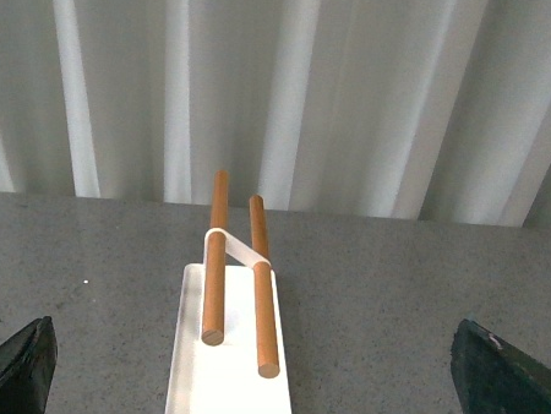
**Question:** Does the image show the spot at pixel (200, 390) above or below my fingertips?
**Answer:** Below

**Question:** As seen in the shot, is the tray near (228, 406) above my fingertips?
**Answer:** No

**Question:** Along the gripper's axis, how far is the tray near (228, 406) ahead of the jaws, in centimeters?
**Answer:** Around 21.7 centimeters

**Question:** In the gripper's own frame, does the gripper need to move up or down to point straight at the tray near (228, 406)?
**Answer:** Down

